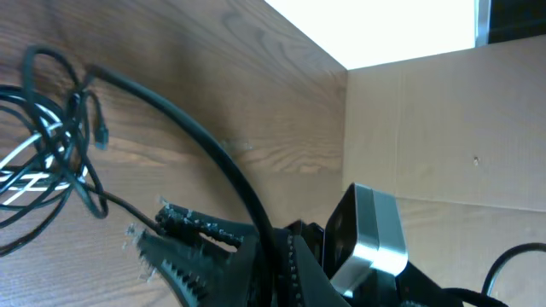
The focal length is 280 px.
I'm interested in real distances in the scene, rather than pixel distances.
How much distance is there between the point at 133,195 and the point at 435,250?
0.756m

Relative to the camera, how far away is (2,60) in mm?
258

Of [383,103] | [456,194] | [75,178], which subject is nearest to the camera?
[75,178]

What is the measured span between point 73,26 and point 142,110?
0.375 ft

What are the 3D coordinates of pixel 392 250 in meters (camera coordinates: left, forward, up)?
(-0.050, 0.116, -0.041)

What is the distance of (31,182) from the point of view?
27.6 centimetres

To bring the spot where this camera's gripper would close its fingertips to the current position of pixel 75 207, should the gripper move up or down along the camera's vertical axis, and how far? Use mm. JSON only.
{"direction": "down", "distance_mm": 27}

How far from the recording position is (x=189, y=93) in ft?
1.406

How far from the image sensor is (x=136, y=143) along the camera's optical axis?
363mm

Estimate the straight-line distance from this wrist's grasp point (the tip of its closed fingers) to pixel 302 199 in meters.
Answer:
0.628

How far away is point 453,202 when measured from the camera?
727mm

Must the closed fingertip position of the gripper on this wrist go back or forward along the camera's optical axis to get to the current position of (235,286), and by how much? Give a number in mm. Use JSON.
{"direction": "back", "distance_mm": 32}

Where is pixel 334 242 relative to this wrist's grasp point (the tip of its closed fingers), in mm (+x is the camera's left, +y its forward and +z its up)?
(-33, 53, -14)

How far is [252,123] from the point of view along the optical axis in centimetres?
55.0

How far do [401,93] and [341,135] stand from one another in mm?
217

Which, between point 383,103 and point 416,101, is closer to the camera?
point 416,101

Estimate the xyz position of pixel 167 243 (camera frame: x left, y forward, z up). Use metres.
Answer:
(0.057, 0.145, -0.047)

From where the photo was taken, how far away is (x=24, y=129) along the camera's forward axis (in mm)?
272

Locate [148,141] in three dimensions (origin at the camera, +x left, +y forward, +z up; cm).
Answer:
(17.2, 37.6, 1.6)

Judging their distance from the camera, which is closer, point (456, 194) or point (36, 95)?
point (36, 95)

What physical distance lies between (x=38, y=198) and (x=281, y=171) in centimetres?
43.8

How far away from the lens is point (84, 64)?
12.27 inches

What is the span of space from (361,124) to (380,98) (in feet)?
0.320

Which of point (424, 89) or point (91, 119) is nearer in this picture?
point (91, 119)

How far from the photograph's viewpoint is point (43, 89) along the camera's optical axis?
28.2 centimetres

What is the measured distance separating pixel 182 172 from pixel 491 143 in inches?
28.88

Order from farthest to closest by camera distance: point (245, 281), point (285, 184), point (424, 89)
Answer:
point (424, 89) → point (285, 184) → point (245, 281)
